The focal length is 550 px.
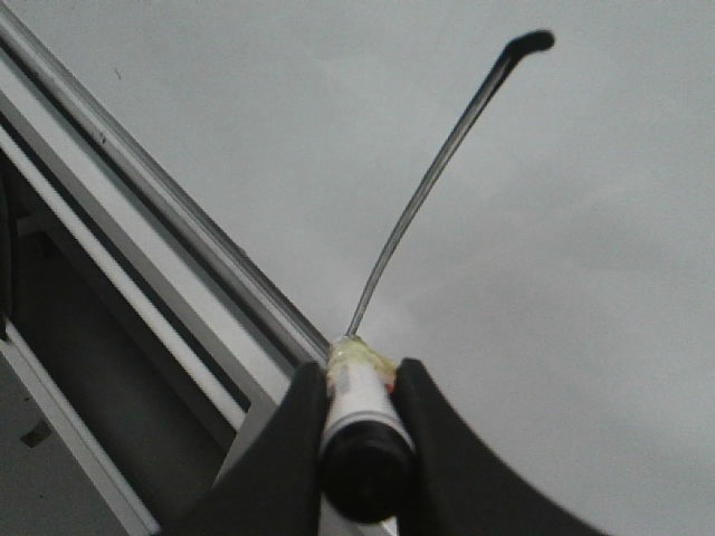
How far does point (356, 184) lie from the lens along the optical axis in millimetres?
235

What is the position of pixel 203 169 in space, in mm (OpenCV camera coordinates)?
(-71, -39, 247)

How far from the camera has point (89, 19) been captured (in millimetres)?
283

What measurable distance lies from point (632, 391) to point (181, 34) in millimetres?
257

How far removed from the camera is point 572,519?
0.063 m

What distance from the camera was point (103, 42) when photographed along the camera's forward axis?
0.277m

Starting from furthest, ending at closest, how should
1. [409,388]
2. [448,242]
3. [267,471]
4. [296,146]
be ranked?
[296,146] > [448,242] > [409,388] > [267,471]

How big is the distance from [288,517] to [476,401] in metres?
0.144

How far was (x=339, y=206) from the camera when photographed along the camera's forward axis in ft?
0.766

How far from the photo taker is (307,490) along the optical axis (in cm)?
7.1

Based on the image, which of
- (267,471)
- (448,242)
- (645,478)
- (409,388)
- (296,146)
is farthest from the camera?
(296,146)

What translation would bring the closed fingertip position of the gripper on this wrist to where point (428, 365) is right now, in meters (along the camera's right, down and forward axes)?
(0.024, 0.009, 0.087)

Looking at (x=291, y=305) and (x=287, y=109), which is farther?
(x=287, y=109)

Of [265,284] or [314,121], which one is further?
[314,121]

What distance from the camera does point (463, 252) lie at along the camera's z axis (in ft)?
0.709

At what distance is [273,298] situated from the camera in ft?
0.736

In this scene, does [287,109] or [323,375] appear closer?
[323,375]

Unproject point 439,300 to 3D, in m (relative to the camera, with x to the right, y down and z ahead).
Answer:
(0.030, 0.017, 0.213)

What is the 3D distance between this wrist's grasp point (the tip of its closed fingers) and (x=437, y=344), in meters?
0.094

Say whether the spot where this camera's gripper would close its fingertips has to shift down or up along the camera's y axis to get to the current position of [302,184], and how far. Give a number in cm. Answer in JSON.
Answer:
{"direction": "up", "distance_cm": 6.3}

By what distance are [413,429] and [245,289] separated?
158mm

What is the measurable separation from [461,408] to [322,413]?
11.7 centimetres

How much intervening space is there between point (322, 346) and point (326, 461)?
0.130 metres

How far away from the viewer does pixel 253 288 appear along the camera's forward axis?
9.06 inches

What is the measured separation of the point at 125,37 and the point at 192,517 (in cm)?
27.4

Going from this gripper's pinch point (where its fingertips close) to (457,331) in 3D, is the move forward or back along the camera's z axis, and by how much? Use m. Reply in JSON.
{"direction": "forward", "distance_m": 0.091}

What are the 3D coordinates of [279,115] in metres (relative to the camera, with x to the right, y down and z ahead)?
(-0.038, -0.065, 0.252)
